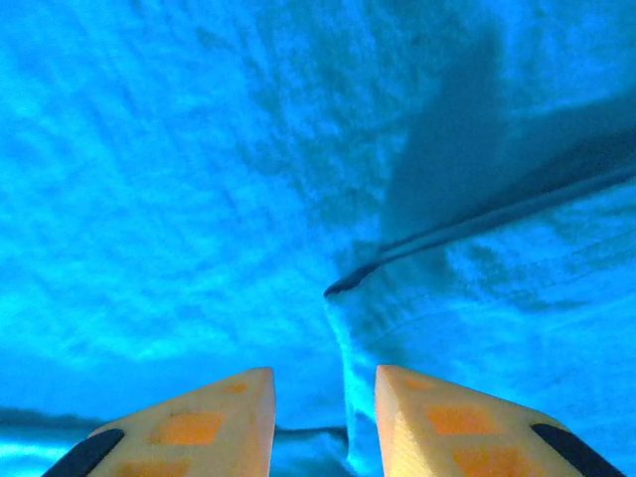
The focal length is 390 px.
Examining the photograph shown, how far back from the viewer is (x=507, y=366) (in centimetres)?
11.6

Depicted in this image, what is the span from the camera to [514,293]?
106 mm

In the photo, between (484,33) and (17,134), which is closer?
(484,33)

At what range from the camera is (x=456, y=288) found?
0.357 ft

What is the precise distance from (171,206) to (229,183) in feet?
0.08

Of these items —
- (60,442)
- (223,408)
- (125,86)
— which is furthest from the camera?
(60,442)

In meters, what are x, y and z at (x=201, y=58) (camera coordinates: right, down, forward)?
(-0.033, -0.050, 0.107)

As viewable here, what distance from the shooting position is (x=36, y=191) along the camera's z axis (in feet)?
0.45

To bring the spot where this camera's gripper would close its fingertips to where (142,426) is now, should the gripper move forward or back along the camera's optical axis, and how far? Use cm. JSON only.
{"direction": "back", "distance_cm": 2.9}

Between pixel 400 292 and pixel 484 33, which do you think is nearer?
pixel 484 33

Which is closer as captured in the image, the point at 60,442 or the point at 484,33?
the point at 484,33

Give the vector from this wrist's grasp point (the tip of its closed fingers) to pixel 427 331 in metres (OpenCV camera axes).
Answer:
(0.031, -0.007, 0.024)

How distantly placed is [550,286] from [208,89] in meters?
0.11

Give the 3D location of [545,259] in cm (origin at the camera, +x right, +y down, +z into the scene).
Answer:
(5.9, 0.6, 10.2)

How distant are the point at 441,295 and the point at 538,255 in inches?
1.07

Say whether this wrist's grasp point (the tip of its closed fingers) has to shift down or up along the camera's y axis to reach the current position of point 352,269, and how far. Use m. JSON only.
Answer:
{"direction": "up", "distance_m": 0.026}

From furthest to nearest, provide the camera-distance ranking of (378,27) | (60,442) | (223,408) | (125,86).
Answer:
(60,442)
(125,86)
(378,27)
(223,408)

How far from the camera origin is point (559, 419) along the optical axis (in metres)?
0.12

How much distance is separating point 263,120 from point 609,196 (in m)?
0.09

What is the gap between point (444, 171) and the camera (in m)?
0.10

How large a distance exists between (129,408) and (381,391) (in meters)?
0.13

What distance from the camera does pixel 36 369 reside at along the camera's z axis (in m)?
0.17

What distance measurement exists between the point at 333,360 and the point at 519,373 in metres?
0.06

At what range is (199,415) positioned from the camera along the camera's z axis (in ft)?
0.23

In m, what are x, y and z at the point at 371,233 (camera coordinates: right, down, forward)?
(0.015, -0.002, 0.114)

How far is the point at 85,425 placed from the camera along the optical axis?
0.587 ft

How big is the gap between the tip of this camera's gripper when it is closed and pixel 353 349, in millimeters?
24
